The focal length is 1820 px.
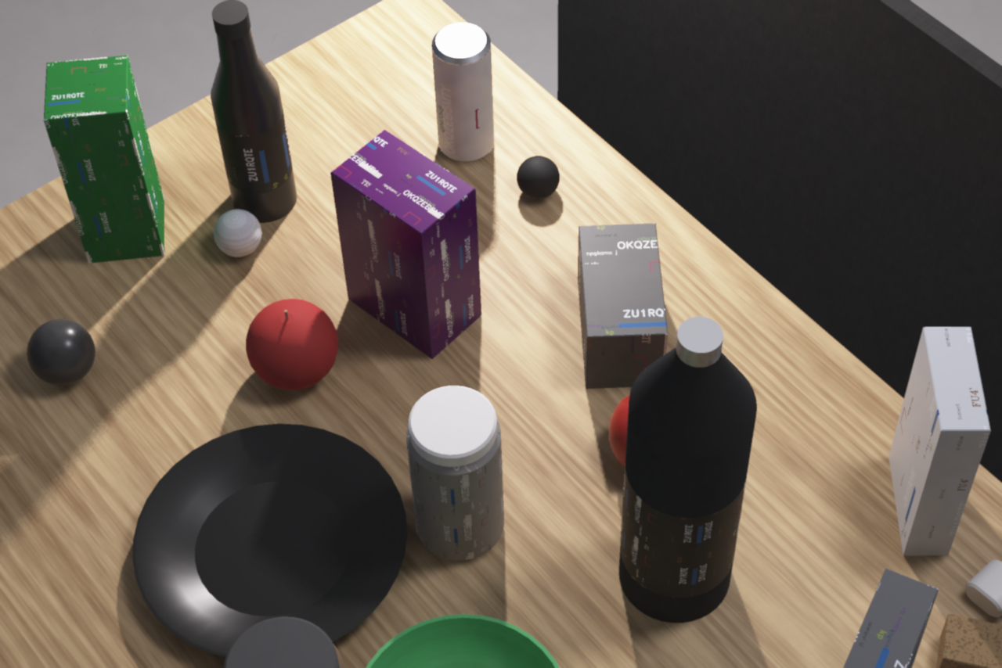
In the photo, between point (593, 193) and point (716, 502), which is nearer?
point (716, 502)

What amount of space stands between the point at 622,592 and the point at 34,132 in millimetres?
1562

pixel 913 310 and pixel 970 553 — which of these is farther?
pixel 913 310

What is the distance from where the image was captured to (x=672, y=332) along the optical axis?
1.582 meters

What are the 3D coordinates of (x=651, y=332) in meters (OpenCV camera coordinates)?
(0.123, -0.001, 1.490)

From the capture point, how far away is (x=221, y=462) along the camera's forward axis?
1.493 meters

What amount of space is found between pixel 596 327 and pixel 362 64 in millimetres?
449

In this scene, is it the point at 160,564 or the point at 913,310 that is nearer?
the point at 160,564

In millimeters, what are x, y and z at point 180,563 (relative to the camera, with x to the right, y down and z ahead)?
(-254, 182, 1442)

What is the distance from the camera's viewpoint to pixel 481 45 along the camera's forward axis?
5.289 ft

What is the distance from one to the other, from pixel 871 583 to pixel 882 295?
1.590 feet

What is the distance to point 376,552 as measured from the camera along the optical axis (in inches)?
56.68

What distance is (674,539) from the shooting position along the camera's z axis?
4.304 feet

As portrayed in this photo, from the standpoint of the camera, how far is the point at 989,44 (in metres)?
2.751

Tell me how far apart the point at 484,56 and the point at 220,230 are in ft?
0.919

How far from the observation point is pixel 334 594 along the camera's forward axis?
1424 millimetres

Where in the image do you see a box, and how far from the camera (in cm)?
(409, 242), 146.1 cm

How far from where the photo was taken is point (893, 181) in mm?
1724
